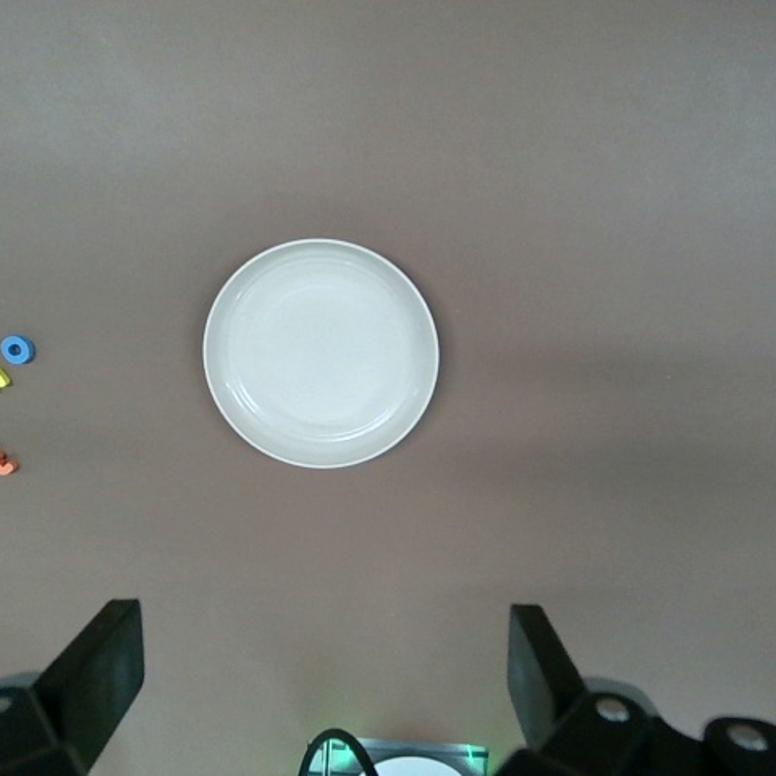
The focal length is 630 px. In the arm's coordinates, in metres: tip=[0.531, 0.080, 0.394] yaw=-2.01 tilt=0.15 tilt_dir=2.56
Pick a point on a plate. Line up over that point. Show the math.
Plate: pixel (320, 335)
Going straight down, the gripper lands at: (364, 341)
Gap right in the picture ≈ -0.038 m
Gap up in the picture ≈ 0.005 m
Picture right, in the arm's axes = (cos(yaw), sin(yaw)) = (cos(-2.01), sin(-2.01)) = (-0.425, -0.905)
Picture up, in the arm's axes = (-sin(yaw), cos(yaw)) = (0.905, -0.425)
Move = gap right · picture right + gap up · picture up = -0.038 · (-0.425, -0.905) + 0.005 · (0.905, -0.425) = (0.021, 0.032) m
New position = tip + move = (0.531, 0.080) + (0.021, 0.032) = (0.552, 0.112) m
Distance to move = √(0.021² + 0.032²) = 0.038 m
Already lined up (within 0.02 m)? 0.038 ≥ 0.02, so no
